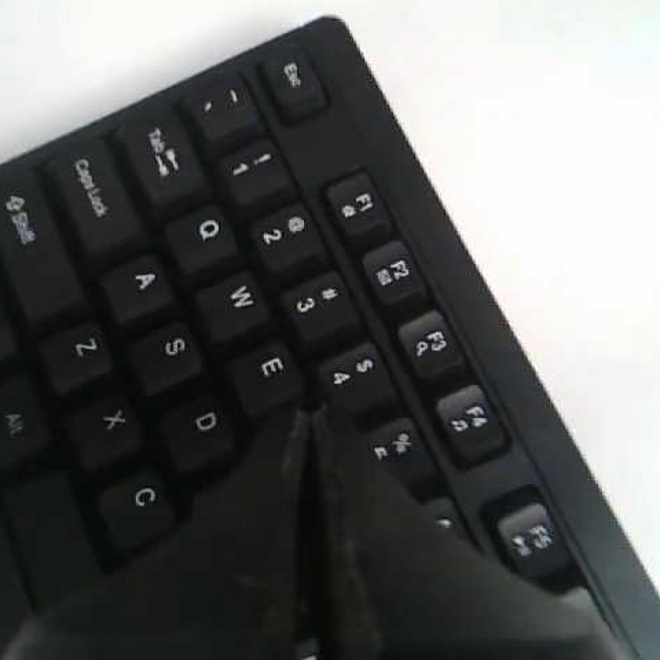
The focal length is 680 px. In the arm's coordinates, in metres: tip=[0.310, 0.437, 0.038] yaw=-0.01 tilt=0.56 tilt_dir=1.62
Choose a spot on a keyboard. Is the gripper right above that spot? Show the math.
Keyboard: at (233, 250)
Spot straight below the gripper: (309, 484)
Error right in the image ≈ -0.019 m
Error up in the image ≈ 0.054 m
Image right, in the arm's axes = (cos(yaw), sin(yaw)) = (cos(-0.01), sin(-0.01)) = (1.000, -0.010)
Image up, in the arm's axes = (-sin(yaw), cos(yaw)) = (0.010, 1.000)
Move = error right · image right + error up · image up = -0.019 · (1.000, -0.010) + 0.054 · (0.010, 1.000) = (-0.018, 0.054) m
New position = tip + move = (0.310, 0.437) + (-0.018, 0.054) = (0.292, 0.491) m
Length of the move = √((-0.018)² + 0.054²) = 0.057 m
Lined up (within 0.02 m)? 0.057 ≥ 0.02, so no
